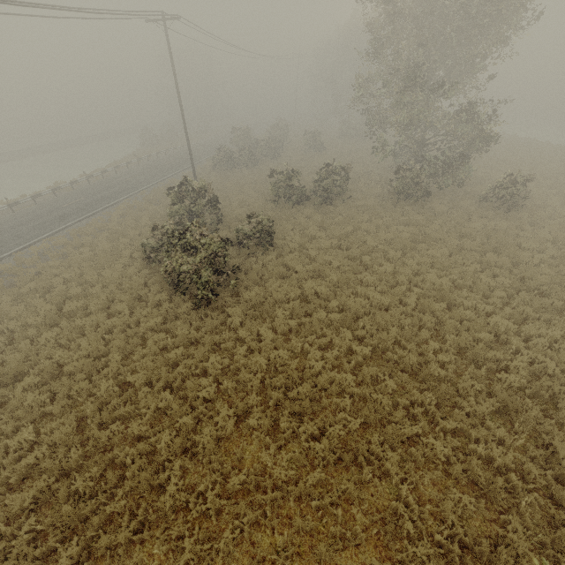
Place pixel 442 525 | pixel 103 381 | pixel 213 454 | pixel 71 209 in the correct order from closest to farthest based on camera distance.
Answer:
pixel 442 525
pixel 213 454
pixel 103 381
pixel 71 209

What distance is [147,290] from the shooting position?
1302 centimetres

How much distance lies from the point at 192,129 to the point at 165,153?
2729cm

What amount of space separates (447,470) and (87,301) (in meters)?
14.4

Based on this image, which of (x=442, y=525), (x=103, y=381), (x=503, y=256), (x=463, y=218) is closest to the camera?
(x=442, y=525)

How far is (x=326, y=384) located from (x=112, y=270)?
12365mm

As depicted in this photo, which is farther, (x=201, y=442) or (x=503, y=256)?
(x=503, y=256)

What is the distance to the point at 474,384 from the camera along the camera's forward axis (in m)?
8.16

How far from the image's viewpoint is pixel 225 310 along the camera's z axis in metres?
11.6

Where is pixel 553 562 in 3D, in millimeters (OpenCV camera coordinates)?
(5218, 5387, 5430)

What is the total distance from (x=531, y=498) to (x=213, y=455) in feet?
22.6

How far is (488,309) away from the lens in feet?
34.9

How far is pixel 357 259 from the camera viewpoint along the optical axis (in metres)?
14.8

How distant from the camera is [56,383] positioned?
30.5 ft

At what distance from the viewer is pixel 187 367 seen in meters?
9.58

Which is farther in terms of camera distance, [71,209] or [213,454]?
[71,209]

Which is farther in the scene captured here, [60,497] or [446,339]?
[446,339]

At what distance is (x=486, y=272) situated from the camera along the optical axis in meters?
12.8

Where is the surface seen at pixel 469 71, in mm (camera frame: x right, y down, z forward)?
(13467, -15186, 20375)

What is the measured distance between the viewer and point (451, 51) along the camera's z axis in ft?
65.1

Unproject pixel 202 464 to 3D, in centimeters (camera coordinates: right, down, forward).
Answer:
(-204, 465, 721)

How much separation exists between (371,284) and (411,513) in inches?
326
